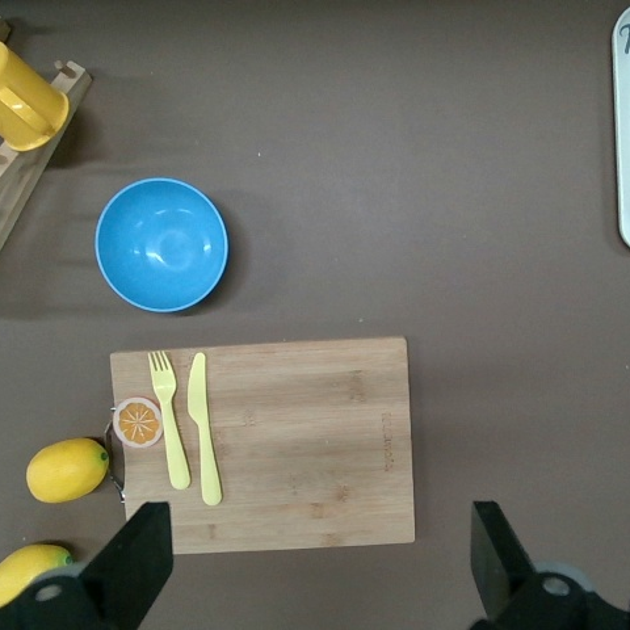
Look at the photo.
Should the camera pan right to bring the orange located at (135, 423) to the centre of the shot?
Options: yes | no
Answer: no
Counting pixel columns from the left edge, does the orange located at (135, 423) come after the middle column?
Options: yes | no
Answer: no
